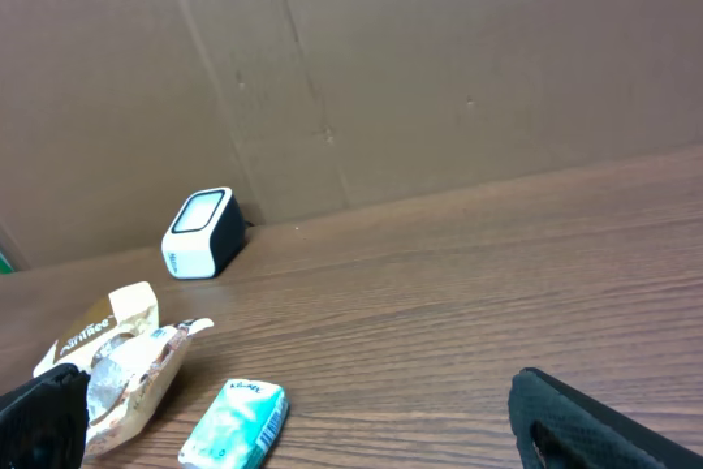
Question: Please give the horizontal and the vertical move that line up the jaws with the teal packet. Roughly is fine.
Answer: Left: 2 inches, then down: 7 inches.

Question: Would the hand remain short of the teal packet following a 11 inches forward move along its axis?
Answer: No.

